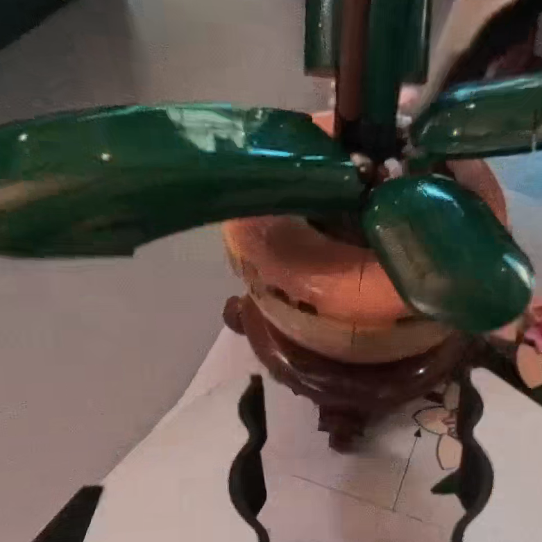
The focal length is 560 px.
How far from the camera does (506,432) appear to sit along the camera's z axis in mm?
93

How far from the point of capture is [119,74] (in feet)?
1.09

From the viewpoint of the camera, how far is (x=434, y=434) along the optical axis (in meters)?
0.18

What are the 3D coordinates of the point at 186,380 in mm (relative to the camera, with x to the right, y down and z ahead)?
(-29, 42, 204)

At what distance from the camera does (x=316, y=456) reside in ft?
0.59

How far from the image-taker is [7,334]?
8.68 inches

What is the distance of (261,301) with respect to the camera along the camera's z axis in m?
0.12

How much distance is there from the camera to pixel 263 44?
0.35 m

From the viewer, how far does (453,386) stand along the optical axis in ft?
0.64

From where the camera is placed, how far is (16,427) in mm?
193
